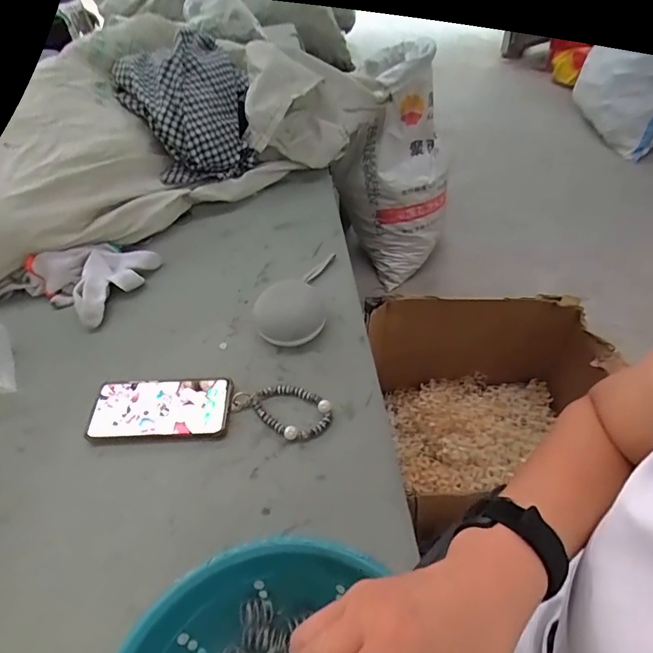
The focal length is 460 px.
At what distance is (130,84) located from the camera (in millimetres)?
807

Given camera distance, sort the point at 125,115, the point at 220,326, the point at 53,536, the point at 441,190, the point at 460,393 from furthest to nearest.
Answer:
1. the point at 441,190
2. the point at 460,393
3. the point at 125,115
4. the point at 220,326
5. the point at 53,536

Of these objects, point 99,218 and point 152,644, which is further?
point 99,218

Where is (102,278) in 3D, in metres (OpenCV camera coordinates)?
(-0.333, -0.071, 0.689)

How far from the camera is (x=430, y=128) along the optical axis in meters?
1.367

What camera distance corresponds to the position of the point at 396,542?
0.456 meters

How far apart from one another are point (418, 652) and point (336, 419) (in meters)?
0.338

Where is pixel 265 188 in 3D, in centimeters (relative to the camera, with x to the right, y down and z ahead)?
(-11.3, -25.4, 85.1)

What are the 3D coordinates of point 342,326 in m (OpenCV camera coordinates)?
(0.022, 0.000, 0.641)

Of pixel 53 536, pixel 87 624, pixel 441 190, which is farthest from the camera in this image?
pixel 441 190

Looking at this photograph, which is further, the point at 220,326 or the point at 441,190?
the point at 441,190

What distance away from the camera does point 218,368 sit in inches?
23.94

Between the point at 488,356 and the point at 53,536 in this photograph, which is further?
the point at 488,356

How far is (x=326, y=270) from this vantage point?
72.0cm

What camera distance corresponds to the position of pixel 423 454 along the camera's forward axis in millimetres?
1161

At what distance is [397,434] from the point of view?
4.032ft

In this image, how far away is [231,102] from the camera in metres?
0.879

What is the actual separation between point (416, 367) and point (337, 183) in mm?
698

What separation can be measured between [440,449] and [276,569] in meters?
0.821

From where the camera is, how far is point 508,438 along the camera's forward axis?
1124 mm

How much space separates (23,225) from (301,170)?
1.527 ft

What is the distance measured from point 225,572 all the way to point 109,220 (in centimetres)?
57.6

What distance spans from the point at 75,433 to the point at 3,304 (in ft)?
0.977
